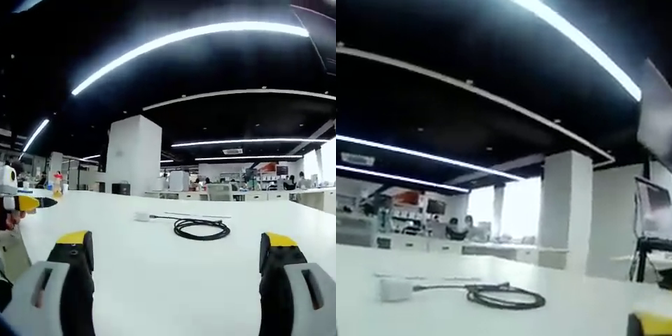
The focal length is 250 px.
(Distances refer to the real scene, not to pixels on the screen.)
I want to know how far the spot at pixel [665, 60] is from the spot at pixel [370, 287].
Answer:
I'd say 3.37 m.
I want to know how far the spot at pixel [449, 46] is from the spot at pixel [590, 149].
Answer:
I'd say 3.56 m.
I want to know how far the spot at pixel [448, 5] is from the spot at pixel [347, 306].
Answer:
I'd say 2.54 m.
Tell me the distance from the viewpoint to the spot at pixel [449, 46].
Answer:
2.61 m.
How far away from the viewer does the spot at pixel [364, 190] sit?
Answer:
That's 5.81 m.
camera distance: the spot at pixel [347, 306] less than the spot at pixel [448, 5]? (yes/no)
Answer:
yes
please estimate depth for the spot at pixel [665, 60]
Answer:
Looks like 2.39 m.
